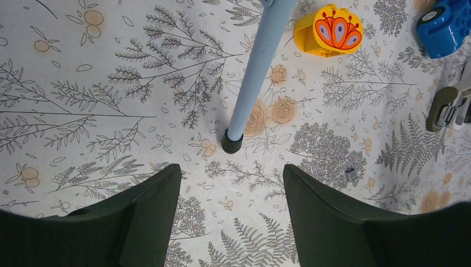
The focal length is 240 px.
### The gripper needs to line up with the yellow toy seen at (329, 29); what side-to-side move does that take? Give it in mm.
92 millimetres to the right

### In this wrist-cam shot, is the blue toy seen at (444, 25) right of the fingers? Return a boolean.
true

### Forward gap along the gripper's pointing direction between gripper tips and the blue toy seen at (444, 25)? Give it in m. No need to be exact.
roughly 0.21 metres

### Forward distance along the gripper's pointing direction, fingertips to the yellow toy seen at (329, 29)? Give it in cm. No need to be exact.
roughly 14 centimetres

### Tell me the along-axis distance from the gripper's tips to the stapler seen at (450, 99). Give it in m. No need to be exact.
roughly 0.17 metres

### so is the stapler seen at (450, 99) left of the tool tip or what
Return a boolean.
false

